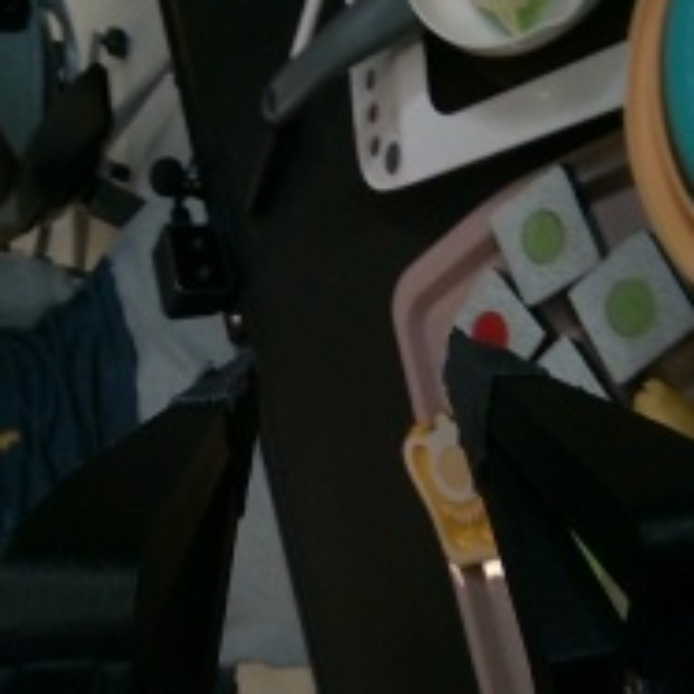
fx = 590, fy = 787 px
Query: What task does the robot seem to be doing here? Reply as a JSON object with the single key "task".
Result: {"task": "handling items on a table with a gripper"}
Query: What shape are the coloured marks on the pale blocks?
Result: The coloured marks are round.
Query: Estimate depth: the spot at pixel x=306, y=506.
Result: Approximately 38.5 centimetres.
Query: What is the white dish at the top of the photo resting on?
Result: The white dish is on a white appliance with a dark top that looks like a hot plate.
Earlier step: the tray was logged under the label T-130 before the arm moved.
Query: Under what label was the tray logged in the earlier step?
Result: The tray was logged under the label T-130.
